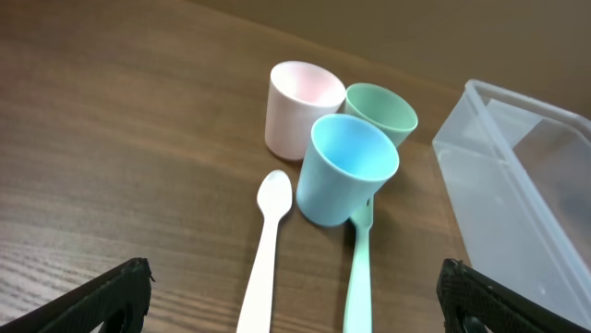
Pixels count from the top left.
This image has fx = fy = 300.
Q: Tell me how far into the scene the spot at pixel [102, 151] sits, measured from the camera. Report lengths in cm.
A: The camera is 27.1 cm from the spot at pixel [102, 151].
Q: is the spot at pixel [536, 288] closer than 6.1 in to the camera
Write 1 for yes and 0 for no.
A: 0
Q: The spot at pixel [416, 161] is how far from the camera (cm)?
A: The depth is 39.7 cm.
